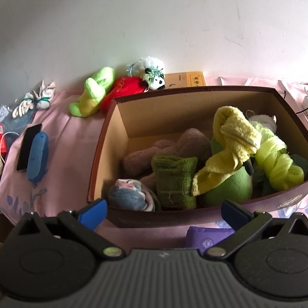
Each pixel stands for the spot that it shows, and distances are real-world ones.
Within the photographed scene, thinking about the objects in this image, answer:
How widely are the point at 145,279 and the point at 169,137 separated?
1.102 ft

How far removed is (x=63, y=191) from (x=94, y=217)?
0.28 meters

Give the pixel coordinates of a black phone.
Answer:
[27, 147]

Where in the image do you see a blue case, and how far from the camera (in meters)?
[38, 156], 0.393 meters

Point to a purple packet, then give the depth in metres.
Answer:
(207,237), 0.183 metres

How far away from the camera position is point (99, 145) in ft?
0.79

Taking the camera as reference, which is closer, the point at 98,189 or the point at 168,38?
the point at 98,189

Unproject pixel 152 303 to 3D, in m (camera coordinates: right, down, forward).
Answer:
(-0.001, 0.042, 0.036)

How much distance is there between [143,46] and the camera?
0.47 meters

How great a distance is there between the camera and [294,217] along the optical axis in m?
0.07

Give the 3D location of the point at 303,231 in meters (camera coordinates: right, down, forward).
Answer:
(0.084, 0.044, 0.065)

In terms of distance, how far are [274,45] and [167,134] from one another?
47.2 centimetres

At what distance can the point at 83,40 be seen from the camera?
456 millimetres

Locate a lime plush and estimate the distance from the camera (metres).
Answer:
[94,92], 0.431 metres

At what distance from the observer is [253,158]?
0.747 ft

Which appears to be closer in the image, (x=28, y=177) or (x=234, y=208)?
(x=234, y=208)

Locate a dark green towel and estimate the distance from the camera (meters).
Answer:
[174, 178], 0.227 meters

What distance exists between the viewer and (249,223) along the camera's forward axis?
0.08m

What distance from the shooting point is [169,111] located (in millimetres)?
333

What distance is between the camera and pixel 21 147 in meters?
0.45

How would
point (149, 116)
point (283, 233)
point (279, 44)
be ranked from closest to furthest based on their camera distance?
point (283, 233), point (149, 116), point (279, 44)

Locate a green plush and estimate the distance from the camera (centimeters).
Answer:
[229,187], 20.1 centimeters

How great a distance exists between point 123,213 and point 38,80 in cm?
69.9
